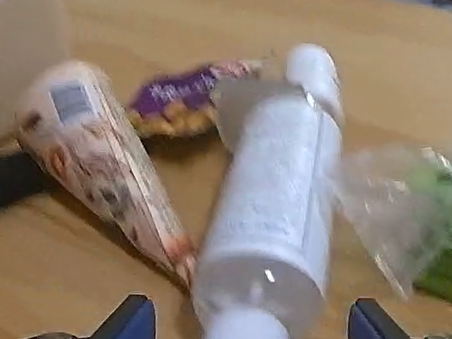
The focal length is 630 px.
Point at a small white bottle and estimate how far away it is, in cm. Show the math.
Location: (259, 283)
Edges: (205, 240), (327, 265)
Size in pixels = √((327 - 205)² + (265 - 240)²) = 125 px
Physical size ≈ 3.6 cm
Depth = focal length × physical size / size in pixels = 630 × 3.6 / 125 = 18.1 cm
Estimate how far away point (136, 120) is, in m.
0.268
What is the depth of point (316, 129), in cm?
21.7
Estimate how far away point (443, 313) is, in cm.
18.9
